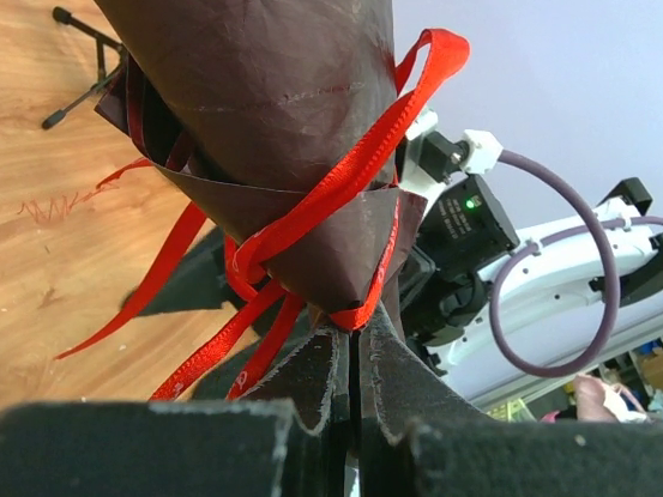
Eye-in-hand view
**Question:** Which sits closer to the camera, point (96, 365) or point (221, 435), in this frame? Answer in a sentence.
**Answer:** The closer one is point (221, 435).

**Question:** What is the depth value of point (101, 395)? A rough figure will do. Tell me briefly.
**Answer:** Around 0.41 metres.

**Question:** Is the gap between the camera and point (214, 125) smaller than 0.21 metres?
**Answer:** Yes

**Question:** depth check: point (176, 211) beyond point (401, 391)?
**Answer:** Yes

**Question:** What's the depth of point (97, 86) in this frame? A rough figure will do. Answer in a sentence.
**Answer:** I'd estimate 0.56 metres.

